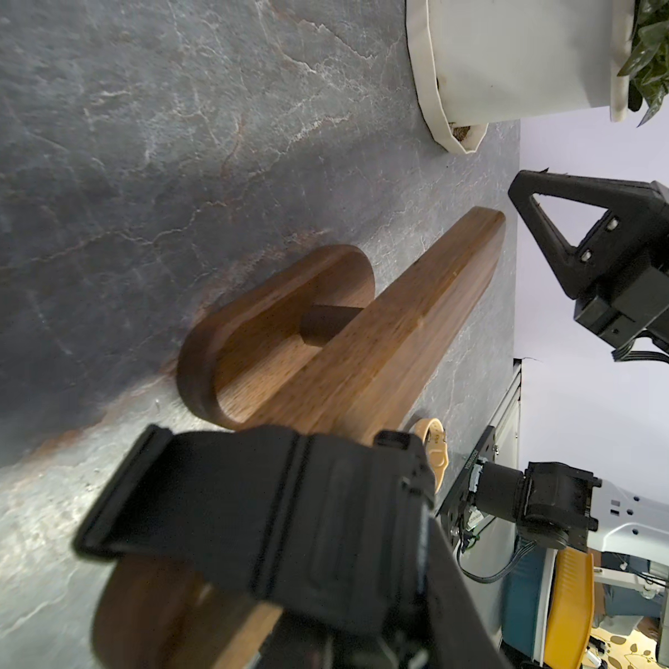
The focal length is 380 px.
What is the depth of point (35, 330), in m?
0.116
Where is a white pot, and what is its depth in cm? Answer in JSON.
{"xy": [506, 59], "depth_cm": 26.5}
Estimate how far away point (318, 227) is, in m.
0.220
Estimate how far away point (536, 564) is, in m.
0.792
